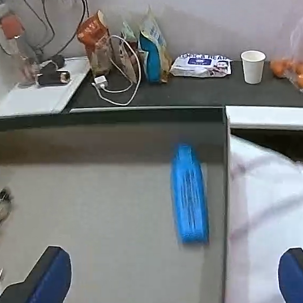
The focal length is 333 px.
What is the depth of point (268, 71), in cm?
102.7
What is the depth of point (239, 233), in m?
0.26
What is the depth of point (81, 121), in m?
0.32
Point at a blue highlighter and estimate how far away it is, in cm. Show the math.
Pixel: (190, 195)
Edges: (172, 196), (205, 193)
Apparent size = √((205 - 172)² + (196 - 193)²) = 33 px
Real size ≈ 2.9 cm
Distance from the camera = focal length · real size / apparent size = 333 · 2.9 / 33 = 29.3 cm
